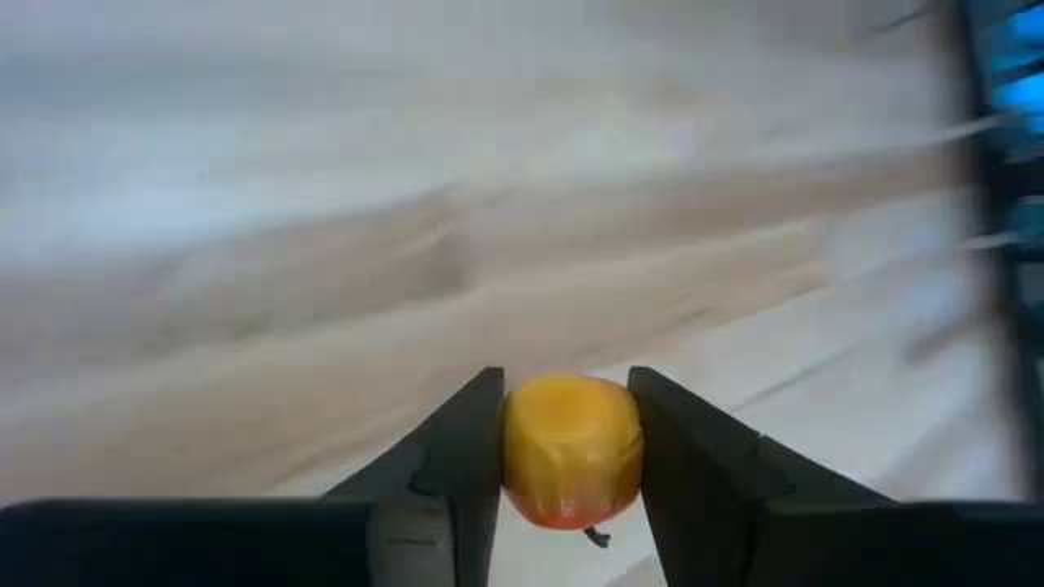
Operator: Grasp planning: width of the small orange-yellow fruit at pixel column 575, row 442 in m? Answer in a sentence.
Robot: To grasp the small orange-yellow fruit at pixel column 575, row 442, the gripper must open about 0.024 m.
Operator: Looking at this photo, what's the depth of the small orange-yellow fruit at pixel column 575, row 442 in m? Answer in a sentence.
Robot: Looking through the camera, the small orange-yellow fruit at pixel column 575, row 442 is about 0.088 m away.
